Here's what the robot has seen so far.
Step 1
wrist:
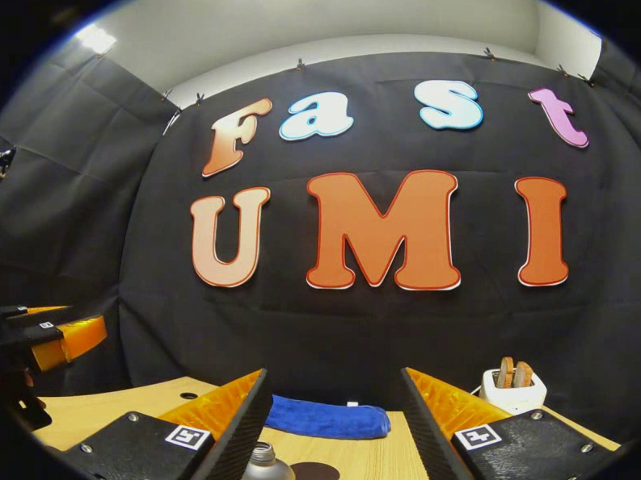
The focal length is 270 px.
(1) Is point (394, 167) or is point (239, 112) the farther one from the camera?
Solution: point (239, 112)
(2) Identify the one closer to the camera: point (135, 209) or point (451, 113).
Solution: point (451, 113)
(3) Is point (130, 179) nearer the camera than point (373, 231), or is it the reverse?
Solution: point (373, 231)
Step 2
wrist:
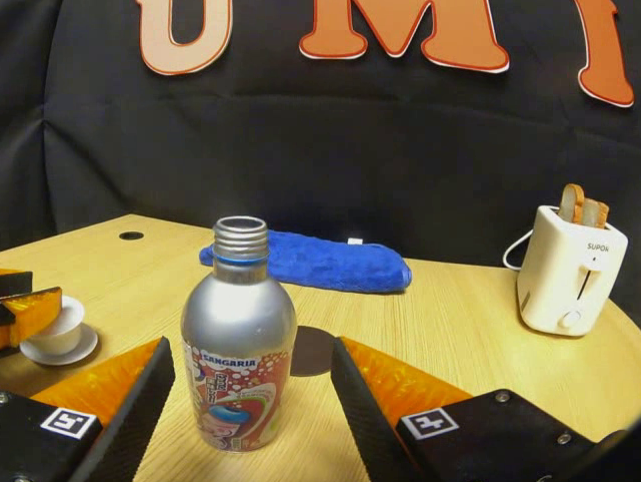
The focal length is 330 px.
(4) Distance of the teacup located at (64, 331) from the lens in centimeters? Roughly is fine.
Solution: 20 centimeters
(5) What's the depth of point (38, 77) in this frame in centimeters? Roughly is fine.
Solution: 43 centimeters
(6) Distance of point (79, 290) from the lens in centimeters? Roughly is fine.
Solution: 33 centimeters
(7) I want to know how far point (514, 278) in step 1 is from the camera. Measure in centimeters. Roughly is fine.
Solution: 41 centimeters
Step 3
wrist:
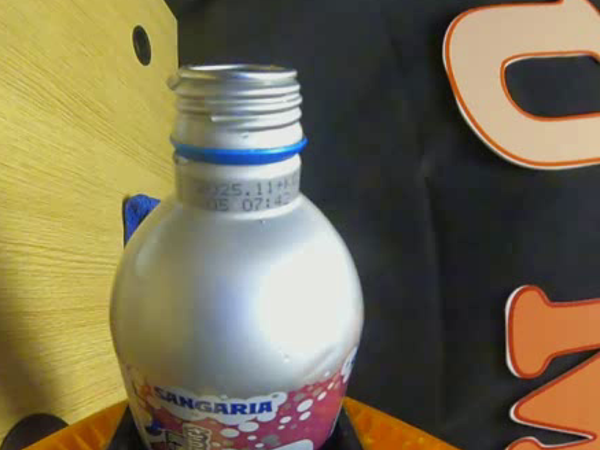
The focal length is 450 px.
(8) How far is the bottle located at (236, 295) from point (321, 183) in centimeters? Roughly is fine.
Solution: 38 centimeters
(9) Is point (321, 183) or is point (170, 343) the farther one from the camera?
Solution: point (321, 183)
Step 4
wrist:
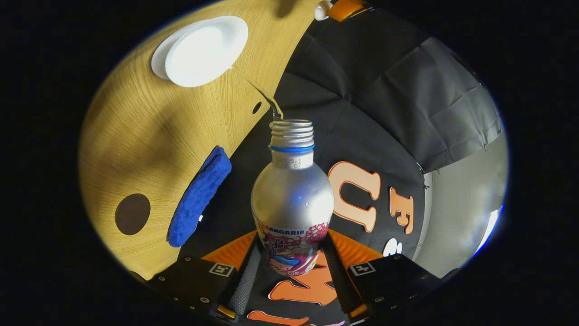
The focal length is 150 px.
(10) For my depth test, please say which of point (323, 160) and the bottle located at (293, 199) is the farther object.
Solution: point (323, 160)
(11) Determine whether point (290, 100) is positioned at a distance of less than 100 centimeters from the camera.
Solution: yes
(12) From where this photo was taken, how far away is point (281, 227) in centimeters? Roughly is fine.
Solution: 9 centimeters
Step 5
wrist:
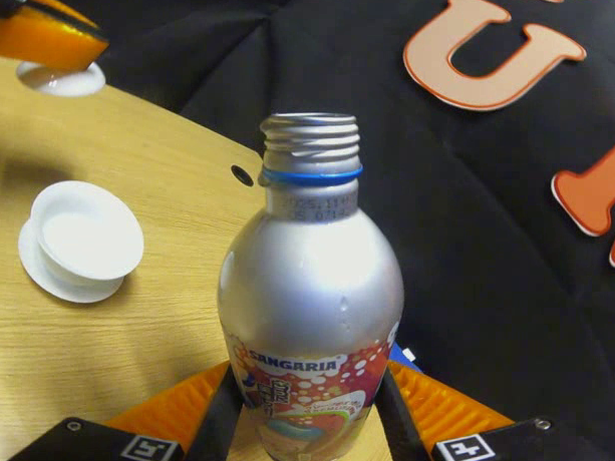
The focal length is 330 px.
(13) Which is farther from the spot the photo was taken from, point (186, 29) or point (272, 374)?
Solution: point (186, 29)
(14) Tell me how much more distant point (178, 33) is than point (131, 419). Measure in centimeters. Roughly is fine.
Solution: 44 centimeters
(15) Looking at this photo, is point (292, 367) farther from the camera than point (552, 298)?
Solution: no
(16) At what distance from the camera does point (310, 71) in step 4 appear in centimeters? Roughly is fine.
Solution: 52 centimeters
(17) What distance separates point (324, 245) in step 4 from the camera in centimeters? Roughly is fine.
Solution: 12 centimeters
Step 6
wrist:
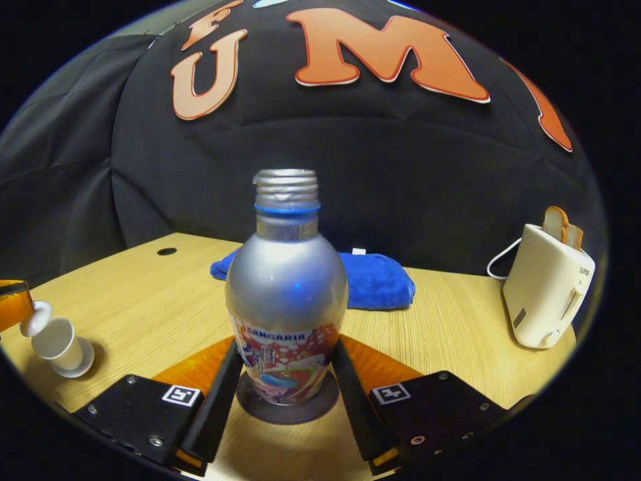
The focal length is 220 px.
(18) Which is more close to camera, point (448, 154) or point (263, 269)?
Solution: point (263, 269)
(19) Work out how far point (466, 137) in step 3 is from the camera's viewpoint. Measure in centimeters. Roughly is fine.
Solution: 42 centimeters
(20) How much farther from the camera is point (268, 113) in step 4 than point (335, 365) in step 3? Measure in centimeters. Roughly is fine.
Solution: 43 centimeters
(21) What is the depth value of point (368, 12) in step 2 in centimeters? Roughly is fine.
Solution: 35 centimeters
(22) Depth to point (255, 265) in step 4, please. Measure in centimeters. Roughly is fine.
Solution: 10 centimeters
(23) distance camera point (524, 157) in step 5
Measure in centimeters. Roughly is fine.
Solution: 32 centimeters
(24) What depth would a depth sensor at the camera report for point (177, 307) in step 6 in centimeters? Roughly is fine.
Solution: 24 centimeters
